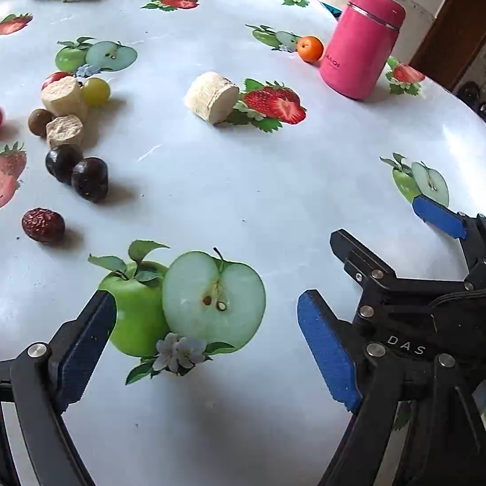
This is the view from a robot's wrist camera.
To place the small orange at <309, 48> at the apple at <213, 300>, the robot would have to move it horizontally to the left in the image.
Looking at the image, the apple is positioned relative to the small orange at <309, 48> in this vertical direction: down.
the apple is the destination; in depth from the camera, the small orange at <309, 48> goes closer
